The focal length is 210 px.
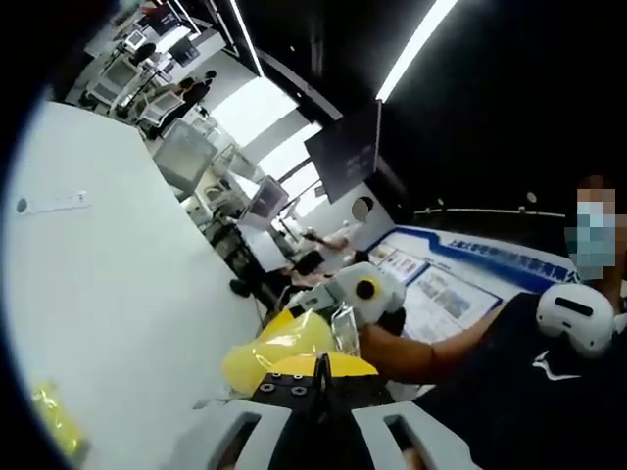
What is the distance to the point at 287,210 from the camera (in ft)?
6.041

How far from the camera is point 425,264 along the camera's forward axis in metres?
2.465

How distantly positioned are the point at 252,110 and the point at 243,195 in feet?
11.853

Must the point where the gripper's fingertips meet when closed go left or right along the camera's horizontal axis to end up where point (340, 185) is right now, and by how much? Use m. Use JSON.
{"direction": "right", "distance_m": 0.090}

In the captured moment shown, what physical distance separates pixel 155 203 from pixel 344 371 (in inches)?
30.55

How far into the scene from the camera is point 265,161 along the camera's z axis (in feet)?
13.957

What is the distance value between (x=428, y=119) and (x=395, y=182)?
1.909 meters

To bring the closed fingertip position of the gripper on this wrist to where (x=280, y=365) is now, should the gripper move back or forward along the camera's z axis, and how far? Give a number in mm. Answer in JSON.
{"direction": "back", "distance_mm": 35}

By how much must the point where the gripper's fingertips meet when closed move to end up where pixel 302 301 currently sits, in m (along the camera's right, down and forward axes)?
(-0.024, 0.003, 0.120)

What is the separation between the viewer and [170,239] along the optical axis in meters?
0.514

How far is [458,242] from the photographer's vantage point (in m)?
2.267

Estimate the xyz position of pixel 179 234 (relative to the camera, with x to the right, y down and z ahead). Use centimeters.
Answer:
(-48.5, -7.4, 57.2)

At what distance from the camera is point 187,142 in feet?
3.167

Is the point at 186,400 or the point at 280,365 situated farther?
the point at 186,400

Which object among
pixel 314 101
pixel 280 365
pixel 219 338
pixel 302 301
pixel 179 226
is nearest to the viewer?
pixel 280 365

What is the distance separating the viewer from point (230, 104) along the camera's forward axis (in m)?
3.701

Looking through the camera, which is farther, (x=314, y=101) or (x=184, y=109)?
(x=314, y=101)

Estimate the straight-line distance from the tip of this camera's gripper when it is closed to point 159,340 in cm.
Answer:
37.9

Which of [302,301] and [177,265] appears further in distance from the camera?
[177,265]

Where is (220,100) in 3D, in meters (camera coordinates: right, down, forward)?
(-2.598, -3.936, 3.616)

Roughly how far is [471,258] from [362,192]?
10.821ft

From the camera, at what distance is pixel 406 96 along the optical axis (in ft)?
6.066

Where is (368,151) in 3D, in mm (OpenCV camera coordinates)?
(220, -516, 907)

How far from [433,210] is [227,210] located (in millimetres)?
3323

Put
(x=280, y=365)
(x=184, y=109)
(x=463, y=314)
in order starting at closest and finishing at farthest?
(x=280, y=365)
(x=463, y=314)
(x=184, y=109)

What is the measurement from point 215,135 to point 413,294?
4.636m

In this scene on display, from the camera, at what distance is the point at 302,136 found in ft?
13.835
